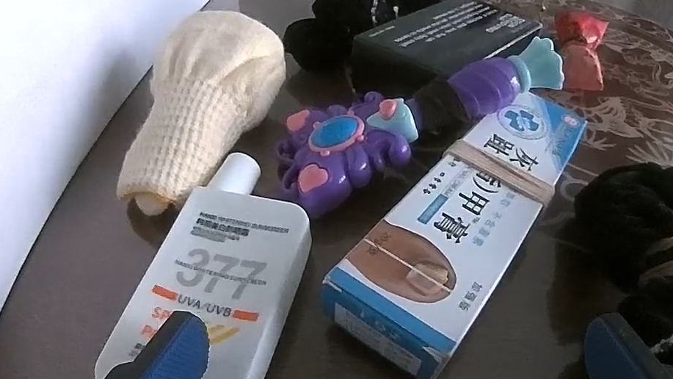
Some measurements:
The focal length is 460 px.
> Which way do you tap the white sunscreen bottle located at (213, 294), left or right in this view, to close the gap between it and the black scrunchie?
Right
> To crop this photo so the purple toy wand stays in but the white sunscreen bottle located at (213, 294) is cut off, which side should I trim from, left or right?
Left
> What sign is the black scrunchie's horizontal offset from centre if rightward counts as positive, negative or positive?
Positive
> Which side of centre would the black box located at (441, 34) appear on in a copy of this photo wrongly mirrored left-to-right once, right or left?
Left
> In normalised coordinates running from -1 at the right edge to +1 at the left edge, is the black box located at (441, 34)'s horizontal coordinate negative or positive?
Negative
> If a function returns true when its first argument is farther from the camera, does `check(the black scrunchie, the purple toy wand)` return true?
No
